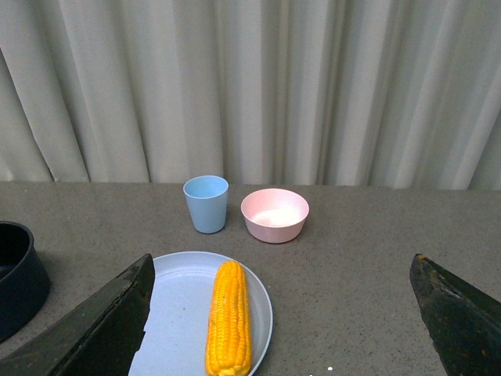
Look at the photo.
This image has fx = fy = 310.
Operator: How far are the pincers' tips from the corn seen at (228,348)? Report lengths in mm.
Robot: About 253 mm from the corn seen at (228,348).
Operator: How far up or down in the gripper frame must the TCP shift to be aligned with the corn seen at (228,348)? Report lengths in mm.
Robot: Move 223 mm down.
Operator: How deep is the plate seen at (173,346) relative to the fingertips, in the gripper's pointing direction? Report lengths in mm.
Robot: Roughly 149 mm ahead of the tips.
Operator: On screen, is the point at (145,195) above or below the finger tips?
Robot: In the image, the point at (145,195) is above the finger tips.
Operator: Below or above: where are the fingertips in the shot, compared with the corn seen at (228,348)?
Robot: In the shot, the fingertips are above the corn seen at (228,348).
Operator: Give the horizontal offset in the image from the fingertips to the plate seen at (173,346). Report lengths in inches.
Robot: Around 3.9 in left.
